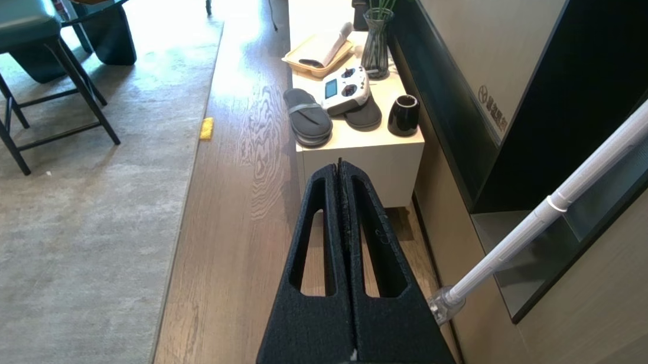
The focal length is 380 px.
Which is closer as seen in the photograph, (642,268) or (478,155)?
(642,268)

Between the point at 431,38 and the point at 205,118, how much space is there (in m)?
1.155

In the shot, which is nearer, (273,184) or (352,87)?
(352,87)

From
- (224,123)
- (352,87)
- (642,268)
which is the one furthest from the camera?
(224,123)

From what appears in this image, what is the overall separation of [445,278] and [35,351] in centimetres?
128.9

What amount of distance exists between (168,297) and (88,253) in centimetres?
38.3

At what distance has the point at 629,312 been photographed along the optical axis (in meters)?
0.574

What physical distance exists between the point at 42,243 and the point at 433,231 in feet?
4.712

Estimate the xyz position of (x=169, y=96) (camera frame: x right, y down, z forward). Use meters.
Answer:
(-0.844, -0.459, 1.994)

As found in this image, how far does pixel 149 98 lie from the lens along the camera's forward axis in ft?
6.515

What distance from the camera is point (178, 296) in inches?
48.12

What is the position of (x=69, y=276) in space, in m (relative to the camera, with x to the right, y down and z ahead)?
(-0.900, 0.335, 1.261)

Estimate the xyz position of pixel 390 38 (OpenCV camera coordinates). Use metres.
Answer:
(0.266, -0.591, 1.586)

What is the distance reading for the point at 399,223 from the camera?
4.740 ft

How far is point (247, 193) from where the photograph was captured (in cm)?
153.3

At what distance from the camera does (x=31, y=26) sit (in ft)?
4.176

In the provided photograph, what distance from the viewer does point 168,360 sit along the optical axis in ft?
3.560

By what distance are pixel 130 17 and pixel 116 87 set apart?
3.038 feet

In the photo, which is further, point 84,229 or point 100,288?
point 84,229

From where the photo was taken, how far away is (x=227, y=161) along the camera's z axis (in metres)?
1.657

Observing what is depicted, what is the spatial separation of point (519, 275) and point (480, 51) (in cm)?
52.6

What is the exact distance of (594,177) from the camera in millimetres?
647

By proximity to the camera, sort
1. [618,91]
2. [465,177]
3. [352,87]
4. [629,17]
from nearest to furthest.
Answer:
1. [629,17]
2. [618,91]
3. [465,177]
4. [352,87]
